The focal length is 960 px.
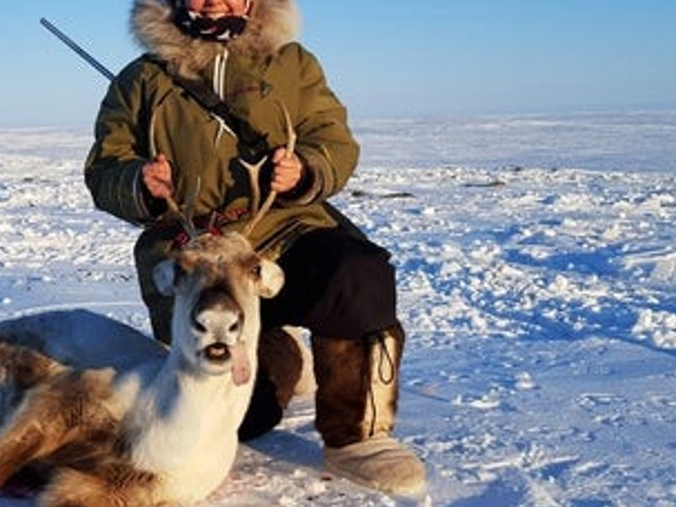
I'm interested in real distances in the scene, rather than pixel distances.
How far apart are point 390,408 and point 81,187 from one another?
14127mm

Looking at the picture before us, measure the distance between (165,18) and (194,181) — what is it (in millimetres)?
823

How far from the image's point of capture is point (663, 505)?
3748 millimetres

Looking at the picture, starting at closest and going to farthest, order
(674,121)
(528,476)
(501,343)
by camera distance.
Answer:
(528,476) → (501,343) → (674,121)

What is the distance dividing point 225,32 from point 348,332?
152 centimetres

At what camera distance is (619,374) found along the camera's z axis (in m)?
5.57

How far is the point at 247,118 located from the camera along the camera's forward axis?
442 centimetres

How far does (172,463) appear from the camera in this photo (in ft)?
11.3

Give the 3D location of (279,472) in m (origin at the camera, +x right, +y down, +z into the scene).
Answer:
(-0.25, 0.90, 3.97)

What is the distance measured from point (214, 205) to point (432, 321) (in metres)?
2.84

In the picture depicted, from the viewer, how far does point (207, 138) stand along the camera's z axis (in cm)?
440

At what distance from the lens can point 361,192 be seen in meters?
16.4

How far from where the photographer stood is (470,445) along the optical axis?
4.37 meters

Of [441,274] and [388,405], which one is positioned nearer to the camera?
[388,405]

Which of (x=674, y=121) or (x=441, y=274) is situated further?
(x=674, y=121)

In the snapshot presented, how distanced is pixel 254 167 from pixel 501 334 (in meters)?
3.11

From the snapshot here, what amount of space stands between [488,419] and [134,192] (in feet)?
6.62

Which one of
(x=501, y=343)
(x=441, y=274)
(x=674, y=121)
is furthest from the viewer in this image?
(x=674, y=121)

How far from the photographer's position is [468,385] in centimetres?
535

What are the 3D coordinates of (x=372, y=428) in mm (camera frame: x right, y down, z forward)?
(133, 731, 4102)

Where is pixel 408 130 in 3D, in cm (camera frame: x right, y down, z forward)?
(369, -684, 5454)

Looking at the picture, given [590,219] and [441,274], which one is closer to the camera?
[441,274]

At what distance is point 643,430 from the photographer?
4.63m
